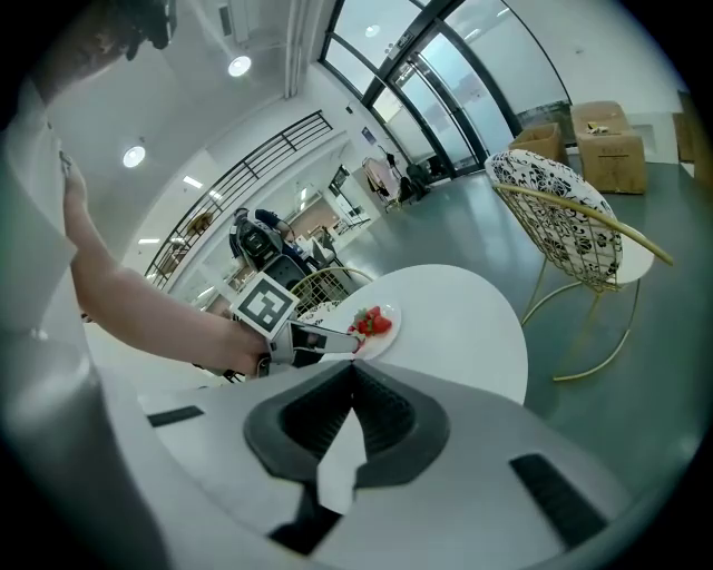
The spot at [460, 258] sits 1.524 m from the camera.
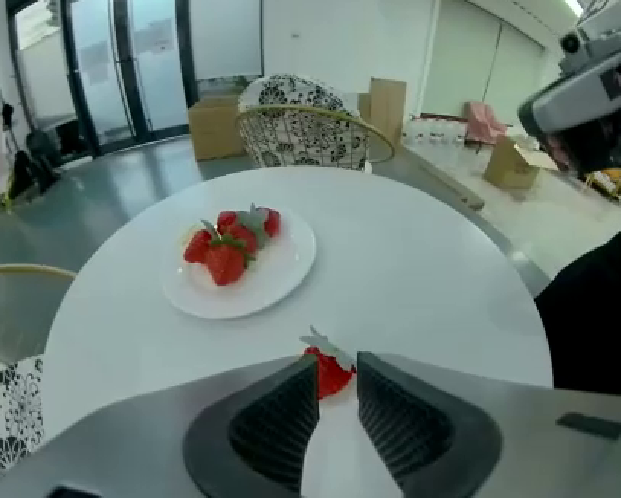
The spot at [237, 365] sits 0.150 m from the camera.
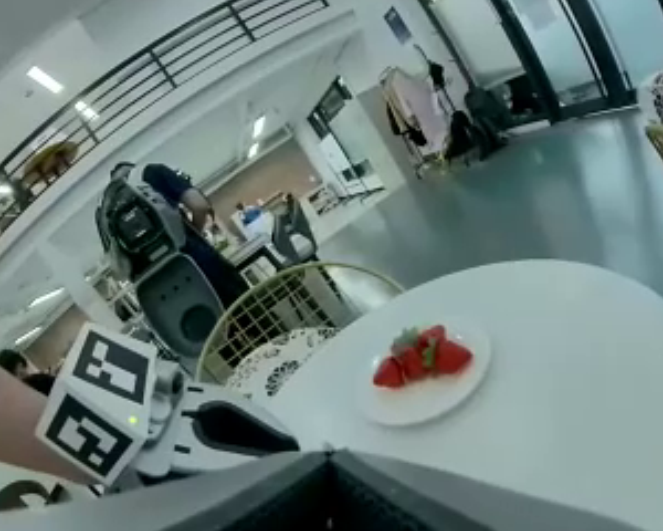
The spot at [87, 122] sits 3.798 m from the camera.
